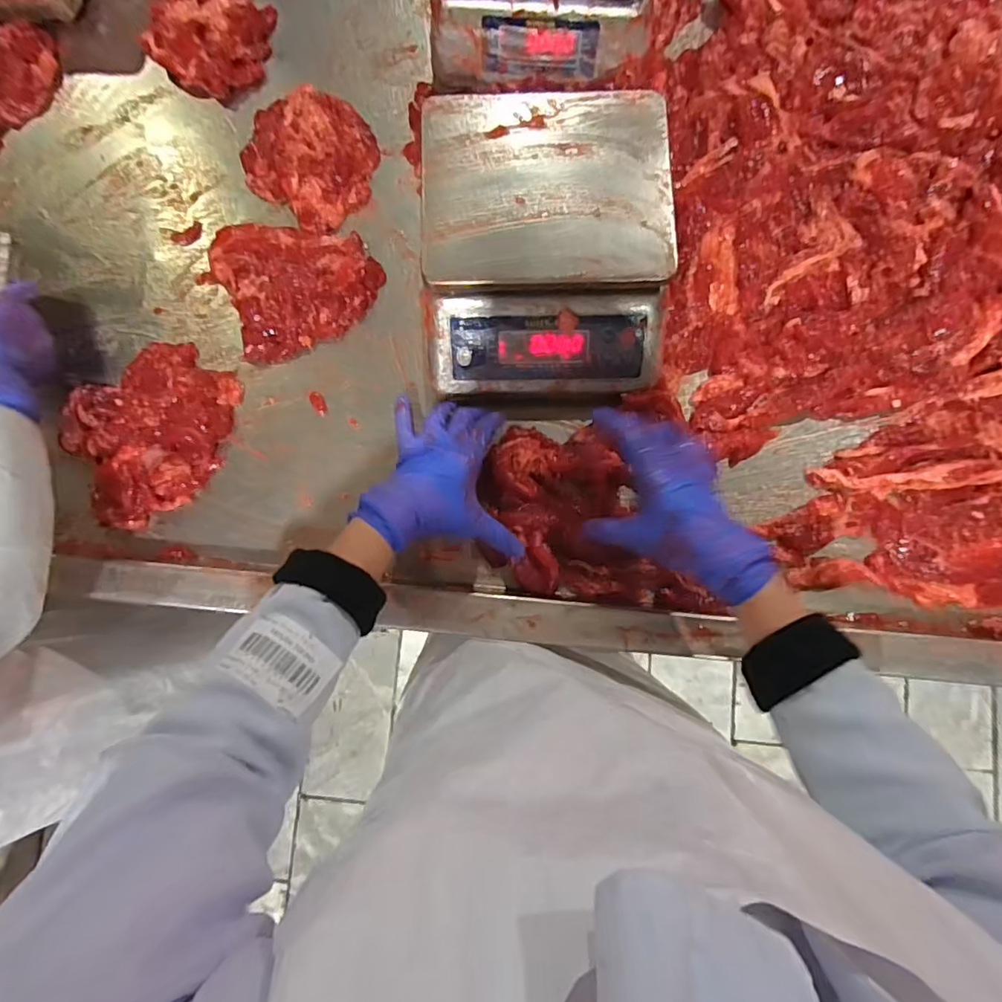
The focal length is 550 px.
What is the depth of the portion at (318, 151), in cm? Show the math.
Endpoints: (254, 115), (369, 199)
Actual size ≈ 15.7 cm
Size in the image = √((369 − 254)² + (199 − 115)²) = 142 px
Depth = focal length × actual size ÷ size in the image = 550 × 15.7 ÷ 142 = 60.8 cm
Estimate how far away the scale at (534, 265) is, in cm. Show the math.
Endpoints: (544, 93), (544, 401)
Actual size ≈ 29.5 cm
Size in the image = 401 − 93 = 308 px
Depth = focal length × actual size ÷ size in the image = 550 × 29.5 ÷ 308 = 52.7 cm
